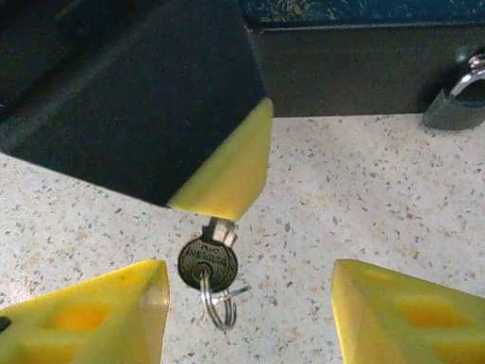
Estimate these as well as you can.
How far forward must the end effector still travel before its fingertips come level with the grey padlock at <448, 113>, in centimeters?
11.7cm

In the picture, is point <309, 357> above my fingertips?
no

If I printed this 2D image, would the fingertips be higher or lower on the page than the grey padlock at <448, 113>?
lower

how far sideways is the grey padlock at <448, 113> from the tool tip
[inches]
4.3in right

